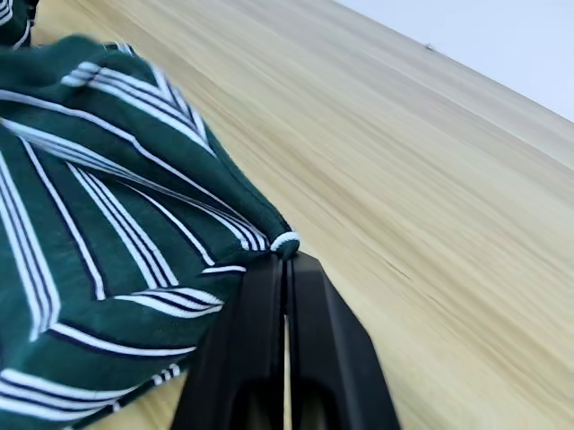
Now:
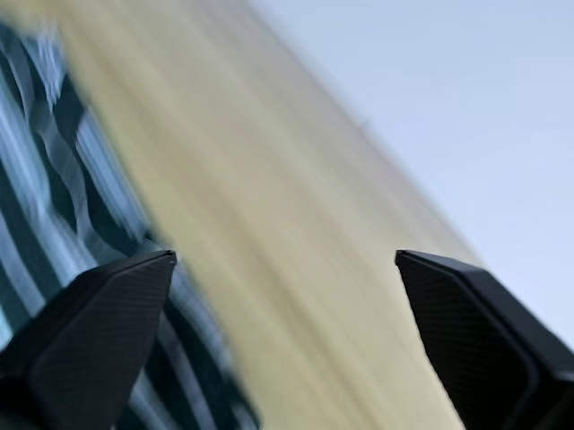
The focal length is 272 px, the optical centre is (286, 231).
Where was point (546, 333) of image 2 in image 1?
on the gripper
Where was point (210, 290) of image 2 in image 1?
[279, 206]
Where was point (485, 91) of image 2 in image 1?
out of view
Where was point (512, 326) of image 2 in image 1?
on the gripper
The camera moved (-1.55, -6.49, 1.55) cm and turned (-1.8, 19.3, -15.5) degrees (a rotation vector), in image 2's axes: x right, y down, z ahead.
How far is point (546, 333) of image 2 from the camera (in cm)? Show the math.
Match in image 1: it moves with the camera, so can't triangulate
Depth ≈ 5.2 cm
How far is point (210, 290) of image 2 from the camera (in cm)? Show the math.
Match in image 1: (279, 206)
Lens distortion: small
Without the rotation = (279, 206) rotated by (1.8, -19.3, 15.5) degrees = (193, 181)
Disparity in y = 181 - 290 = -109 px
Pixels from centre = 181 - 231 = -50 px
Depth = (focal length * move down - pixels from centre * move ahead) / disparity = (272 * (-6.49) - (-50) * 1.55) / (-109) = (-1765.28 - (-77.5)) / (-109) = -1687.78 / (-109) = 15.5 cm
